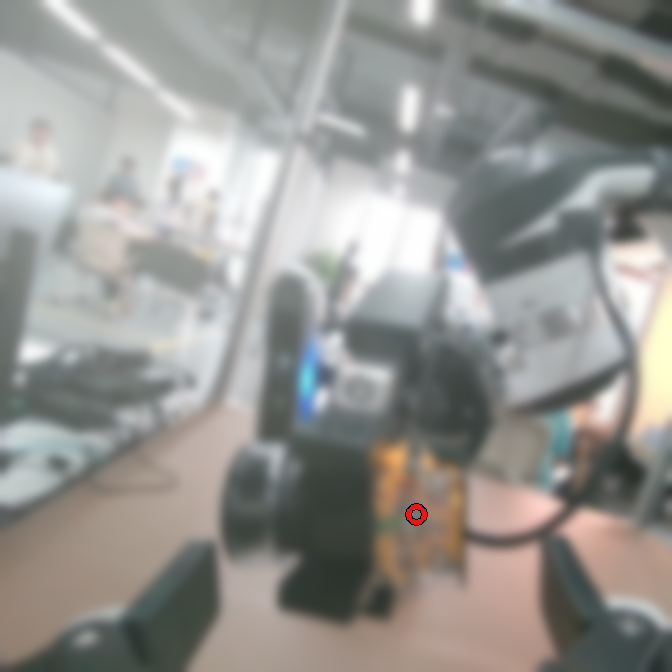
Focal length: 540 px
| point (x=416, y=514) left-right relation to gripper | right |
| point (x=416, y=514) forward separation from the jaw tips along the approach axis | 2.4 centimetres |
